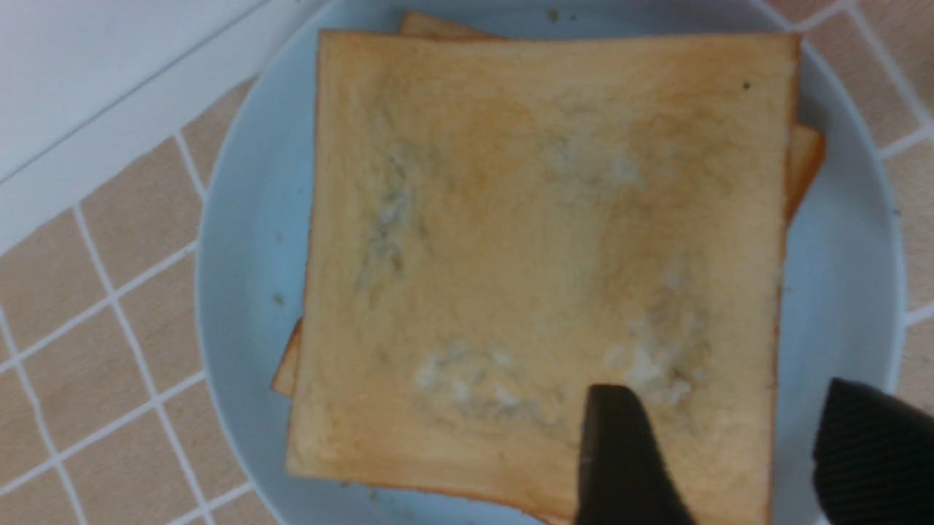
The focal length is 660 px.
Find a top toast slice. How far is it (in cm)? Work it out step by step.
Location: (539, 241)
Opposite edges: (310, 231), (780, 294)
Size in the image = √((780 - 310)² + (294 - 231)²) = 474 px
Physical size ≈ 11.3 cm
Distance from the camera = focal length · physical size / size in the image = 660 · 11.3 / 474 = 15.7 cm
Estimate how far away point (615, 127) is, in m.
0.157
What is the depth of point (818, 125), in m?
0.159
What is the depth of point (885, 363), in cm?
15.5
